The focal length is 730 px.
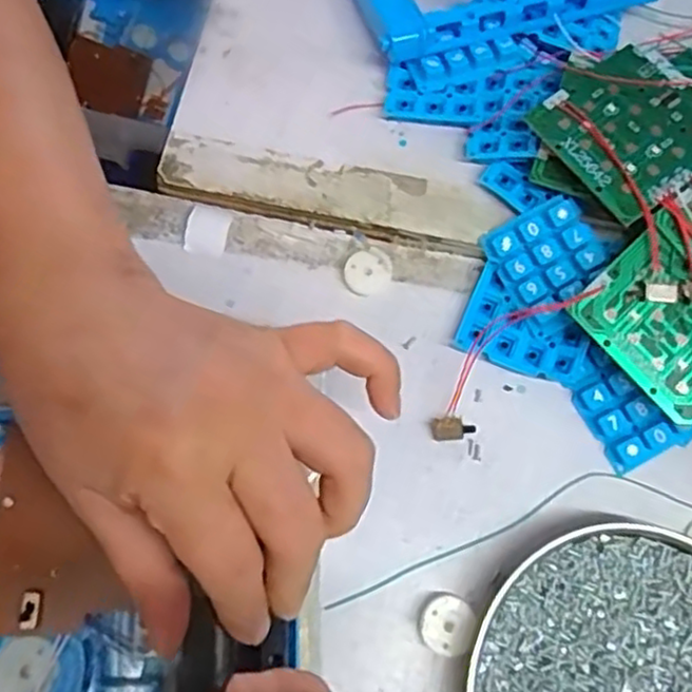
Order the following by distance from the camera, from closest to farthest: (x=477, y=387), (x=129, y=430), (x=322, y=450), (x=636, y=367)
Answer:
(x=129, y=430)
(x=322, y=450)
(x=636, y=367)
(x=477, y=387)

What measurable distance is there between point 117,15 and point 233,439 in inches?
22.74

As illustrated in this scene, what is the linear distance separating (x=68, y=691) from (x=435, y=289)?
226 mm

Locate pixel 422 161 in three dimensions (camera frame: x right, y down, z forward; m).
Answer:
(0.040, -0.097, 0.369)

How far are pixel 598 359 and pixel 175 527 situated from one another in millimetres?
215

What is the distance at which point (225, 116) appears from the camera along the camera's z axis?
0.363 metres

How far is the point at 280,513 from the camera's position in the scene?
0.228 metres

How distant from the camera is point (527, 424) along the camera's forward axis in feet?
1.144

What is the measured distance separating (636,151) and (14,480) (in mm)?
299

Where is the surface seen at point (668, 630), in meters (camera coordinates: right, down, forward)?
(0.137, 0.119, 0.317)

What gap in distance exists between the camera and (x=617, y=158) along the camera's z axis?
12.82 inches

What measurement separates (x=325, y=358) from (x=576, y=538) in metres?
0.143

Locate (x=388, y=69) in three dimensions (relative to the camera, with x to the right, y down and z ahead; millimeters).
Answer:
(23, -149, 374)

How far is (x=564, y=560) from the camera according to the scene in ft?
1.044

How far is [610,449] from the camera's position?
34.4cm

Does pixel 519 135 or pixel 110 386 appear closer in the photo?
pixel 110 386

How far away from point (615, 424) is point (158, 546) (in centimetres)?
21.0

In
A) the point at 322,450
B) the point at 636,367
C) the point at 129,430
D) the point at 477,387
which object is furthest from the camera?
the point at 477,387

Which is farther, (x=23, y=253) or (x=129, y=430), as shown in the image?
(x=23, y=253)

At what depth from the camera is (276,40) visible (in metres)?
0.384

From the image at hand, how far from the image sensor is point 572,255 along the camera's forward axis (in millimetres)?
342

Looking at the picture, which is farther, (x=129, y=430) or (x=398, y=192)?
(x=398, y=192)

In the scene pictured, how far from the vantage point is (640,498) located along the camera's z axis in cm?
34.1
